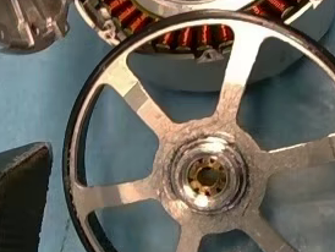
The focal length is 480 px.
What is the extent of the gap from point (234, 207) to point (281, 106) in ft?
0.17

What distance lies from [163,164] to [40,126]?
78 mm

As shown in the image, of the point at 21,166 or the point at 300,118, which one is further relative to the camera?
the point at 300,118

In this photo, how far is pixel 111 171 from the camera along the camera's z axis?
0.557 feet

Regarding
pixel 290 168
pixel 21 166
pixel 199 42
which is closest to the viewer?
pixel 21 166

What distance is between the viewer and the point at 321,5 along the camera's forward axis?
0.448 feet

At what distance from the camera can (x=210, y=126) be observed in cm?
12.0

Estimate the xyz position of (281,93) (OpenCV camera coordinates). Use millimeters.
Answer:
(38, -11, 160)

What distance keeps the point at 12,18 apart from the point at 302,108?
0.303 ft

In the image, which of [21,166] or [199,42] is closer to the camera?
[21,166]

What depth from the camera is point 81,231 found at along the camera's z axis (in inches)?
5.30

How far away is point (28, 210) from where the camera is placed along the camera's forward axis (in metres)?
0.09

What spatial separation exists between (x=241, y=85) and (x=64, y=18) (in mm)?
62

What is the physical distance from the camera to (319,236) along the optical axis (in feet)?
0.46

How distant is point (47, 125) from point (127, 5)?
0.184ft

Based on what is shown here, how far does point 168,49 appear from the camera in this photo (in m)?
0.15

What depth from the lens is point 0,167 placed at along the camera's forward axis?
84 mm

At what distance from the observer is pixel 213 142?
0.12 m

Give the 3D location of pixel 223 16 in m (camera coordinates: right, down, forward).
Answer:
(0.015, -0.029, 0.128)

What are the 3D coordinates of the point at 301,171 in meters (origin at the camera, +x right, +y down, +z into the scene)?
(0.041, 0.014, 0.148)

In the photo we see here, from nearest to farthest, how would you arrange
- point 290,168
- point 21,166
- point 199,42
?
point 21,166, point 290,168, point 199,42

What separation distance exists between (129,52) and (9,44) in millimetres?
32
